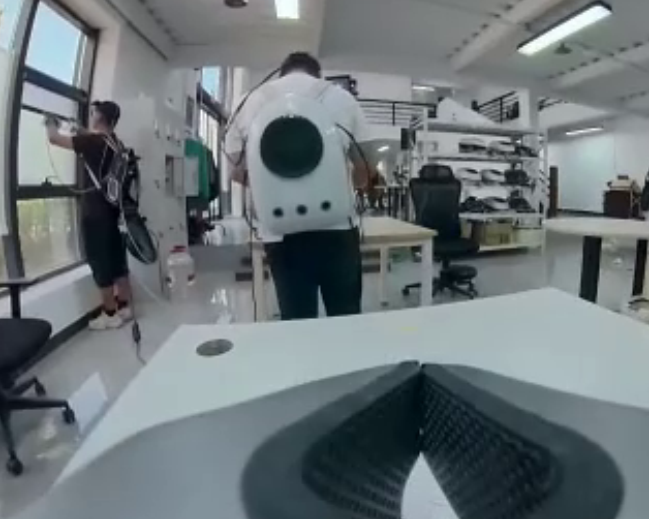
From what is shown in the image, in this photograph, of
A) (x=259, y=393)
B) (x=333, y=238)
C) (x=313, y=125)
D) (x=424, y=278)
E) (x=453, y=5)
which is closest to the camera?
(x=259, y=393)

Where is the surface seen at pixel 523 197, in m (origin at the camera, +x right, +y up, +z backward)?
(2.778, 0.834, -3.704)

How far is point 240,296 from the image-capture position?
9.834 ft

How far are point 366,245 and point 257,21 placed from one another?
3.035m

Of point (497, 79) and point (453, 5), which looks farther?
point (497, 79)

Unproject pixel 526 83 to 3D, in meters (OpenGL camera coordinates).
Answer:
(2.933, 2.648, -3.527)

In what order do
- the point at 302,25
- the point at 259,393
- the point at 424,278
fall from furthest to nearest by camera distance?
the point at 302,25 → the point at 424,278 → the point at 259,393

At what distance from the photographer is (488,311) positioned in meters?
0.540

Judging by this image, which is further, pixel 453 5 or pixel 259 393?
pixel 453 5

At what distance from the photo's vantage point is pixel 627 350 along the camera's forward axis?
315 millimetres

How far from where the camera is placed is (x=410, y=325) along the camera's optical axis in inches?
20.89

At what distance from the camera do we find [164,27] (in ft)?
9.777

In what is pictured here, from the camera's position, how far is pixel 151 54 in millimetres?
3064

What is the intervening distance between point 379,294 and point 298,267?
5.361 ft

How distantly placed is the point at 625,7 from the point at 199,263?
5511 mm

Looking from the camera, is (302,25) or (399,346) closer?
(399,346)

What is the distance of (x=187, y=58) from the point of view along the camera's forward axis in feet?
11.520

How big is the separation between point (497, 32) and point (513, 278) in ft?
9.116

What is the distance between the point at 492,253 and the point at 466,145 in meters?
1.603

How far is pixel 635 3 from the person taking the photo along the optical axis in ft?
4.259

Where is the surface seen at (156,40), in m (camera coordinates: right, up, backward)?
(-2.057, 2.333, -2.969)

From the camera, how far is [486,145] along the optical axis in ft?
11.391

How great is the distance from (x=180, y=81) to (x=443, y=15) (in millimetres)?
3580
